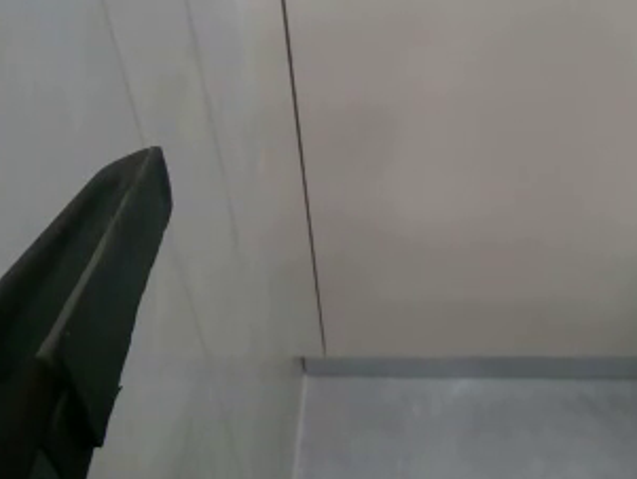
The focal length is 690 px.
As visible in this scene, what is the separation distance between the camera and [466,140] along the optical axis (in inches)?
20.65

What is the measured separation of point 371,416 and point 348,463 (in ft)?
0.195

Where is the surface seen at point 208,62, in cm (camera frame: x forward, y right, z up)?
(39.1, -6.1, 10.0)

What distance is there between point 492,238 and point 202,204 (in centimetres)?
29.9

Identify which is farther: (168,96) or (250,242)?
(250,242)

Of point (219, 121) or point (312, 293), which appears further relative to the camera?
point (312, 293)

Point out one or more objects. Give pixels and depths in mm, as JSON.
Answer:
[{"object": "cabinet door", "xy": [551, 62], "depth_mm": 473}]

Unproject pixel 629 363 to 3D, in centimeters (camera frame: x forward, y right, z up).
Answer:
(80.1, 37.3, -14.8)

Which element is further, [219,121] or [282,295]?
[282,295]

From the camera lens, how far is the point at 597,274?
62.3 centimetres

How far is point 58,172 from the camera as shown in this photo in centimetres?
23.5

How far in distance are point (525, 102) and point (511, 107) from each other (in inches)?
0.45

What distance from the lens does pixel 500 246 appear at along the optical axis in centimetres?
60.5

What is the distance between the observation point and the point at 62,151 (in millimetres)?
236

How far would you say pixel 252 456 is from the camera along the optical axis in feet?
1.826

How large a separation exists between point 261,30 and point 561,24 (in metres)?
0.206

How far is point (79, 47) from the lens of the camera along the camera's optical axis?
242mm

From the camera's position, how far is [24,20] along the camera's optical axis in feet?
0.685
